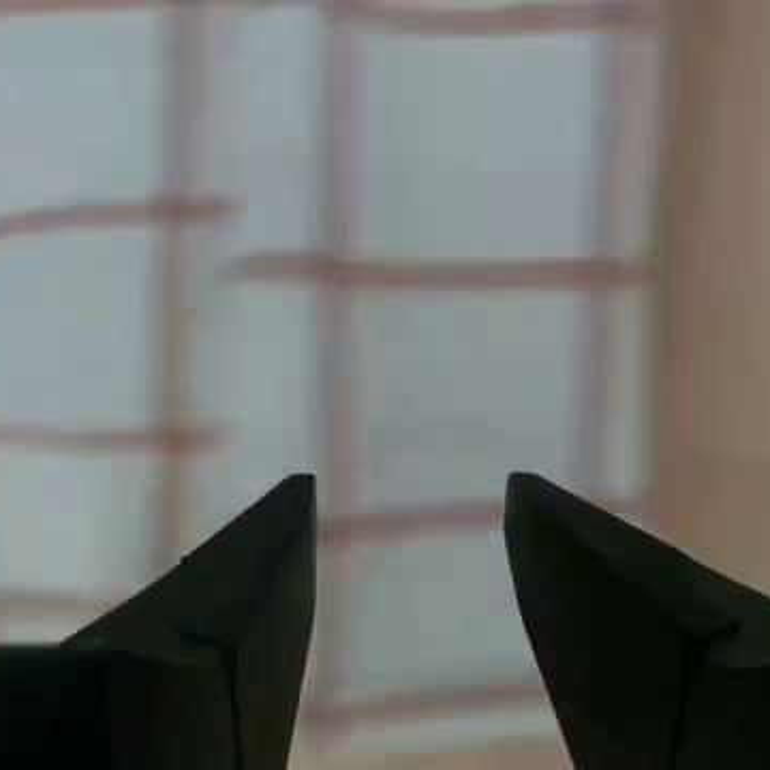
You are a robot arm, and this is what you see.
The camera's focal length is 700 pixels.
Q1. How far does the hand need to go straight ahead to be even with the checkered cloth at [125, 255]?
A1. 80 millimeters

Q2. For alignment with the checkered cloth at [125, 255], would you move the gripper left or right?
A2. Left

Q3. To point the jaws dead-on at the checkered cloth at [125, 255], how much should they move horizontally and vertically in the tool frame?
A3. 69 millimeters left; 28 millimeters up

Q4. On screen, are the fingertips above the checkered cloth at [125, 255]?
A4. No

